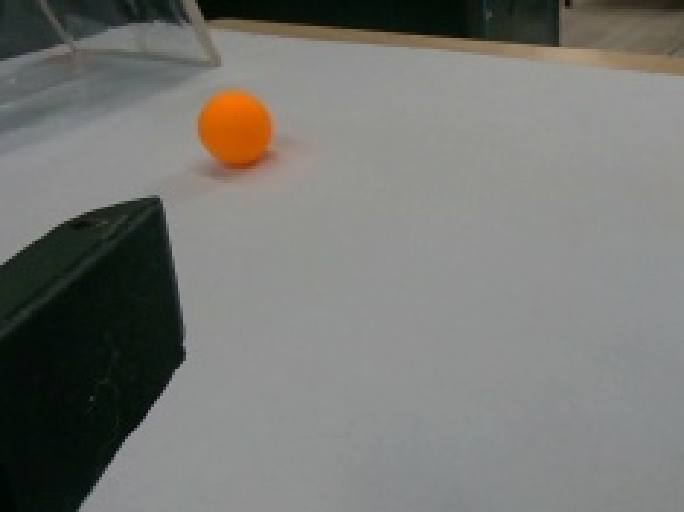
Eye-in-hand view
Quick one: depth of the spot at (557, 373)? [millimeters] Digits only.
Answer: 190
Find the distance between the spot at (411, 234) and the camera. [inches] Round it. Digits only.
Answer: 11
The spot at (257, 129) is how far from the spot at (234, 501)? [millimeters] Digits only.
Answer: 222
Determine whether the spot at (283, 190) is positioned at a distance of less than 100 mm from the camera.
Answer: Nope
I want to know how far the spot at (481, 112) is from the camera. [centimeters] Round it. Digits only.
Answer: 38
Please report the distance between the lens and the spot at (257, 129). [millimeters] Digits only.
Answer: 355
